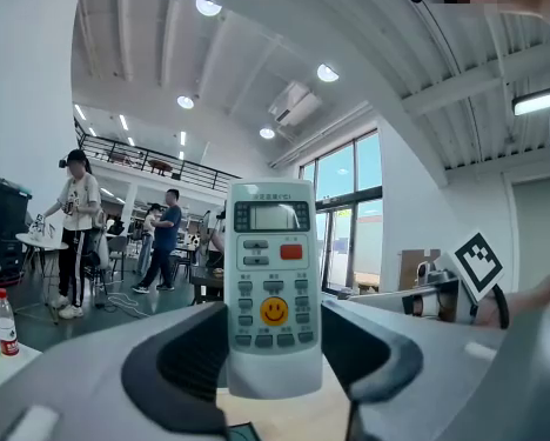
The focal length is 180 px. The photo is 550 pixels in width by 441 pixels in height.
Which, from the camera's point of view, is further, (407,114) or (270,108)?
(270,108)

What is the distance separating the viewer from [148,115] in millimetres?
5028

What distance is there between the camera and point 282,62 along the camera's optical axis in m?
3.797

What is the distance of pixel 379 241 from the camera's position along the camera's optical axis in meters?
3.714

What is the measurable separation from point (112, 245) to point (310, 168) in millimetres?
6121

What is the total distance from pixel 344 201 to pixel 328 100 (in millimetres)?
3078

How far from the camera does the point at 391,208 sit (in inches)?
127.74

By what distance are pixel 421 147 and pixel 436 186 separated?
1.401 metres

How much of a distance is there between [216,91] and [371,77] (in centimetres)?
585.7

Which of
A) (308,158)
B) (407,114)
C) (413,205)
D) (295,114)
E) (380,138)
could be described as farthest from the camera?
(308,158)

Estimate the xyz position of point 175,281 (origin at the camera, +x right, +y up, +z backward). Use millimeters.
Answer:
(-2087, -1302, -3371)

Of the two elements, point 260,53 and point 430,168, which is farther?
point 260,53

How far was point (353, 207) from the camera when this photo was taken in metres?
4.454

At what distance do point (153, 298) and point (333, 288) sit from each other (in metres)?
4.034

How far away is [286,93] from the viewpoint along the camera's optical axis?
4394 mm

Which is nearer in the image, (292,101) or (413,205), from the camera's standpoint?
(413,205)

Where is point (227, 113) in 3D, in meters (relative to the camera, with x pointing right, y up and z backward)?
(-1.846, 4.175, -6.172)

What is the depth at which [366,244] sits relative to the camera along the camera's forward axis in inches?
157.03

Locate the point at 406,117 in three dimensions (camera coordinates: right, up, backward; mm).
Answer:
(1315, 1026, -1397)

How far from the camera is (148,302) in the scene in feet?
6.473

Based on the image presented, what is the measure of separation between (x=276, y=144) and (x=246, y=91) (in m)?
2.522

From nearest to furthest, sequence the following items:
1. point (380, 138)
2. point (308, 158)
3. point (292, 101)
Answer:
1. point (380, 138)
2. point (292, 101)
3. point (308, 158)

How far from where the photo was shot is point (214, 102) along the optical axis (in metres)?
5.669
